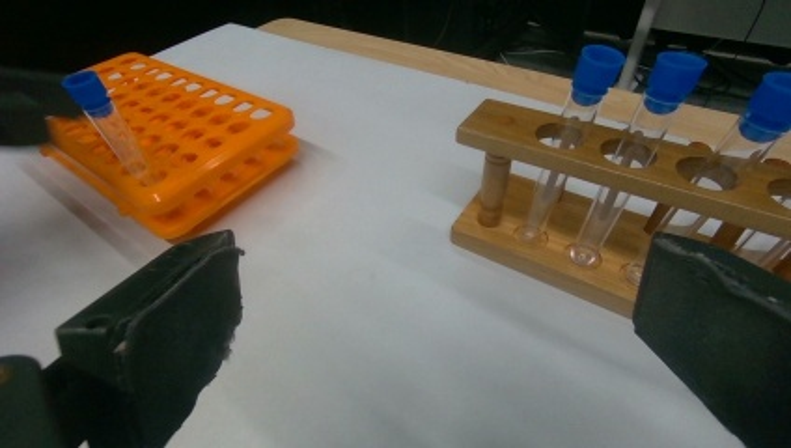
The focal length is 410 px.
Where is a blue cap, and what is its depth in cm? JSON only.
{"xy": [599, 62], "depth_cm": 15.4}
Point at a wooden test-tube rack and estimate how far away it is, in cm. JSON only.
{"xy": [504, 129], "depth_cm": 19.5}
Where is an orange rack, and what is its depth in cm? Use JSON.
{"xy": [215, 140], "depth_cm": 28.2}
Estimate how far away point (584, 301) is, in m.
0.222
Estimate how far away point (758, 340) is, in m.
0.060
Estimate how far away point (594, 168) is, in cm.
17.2
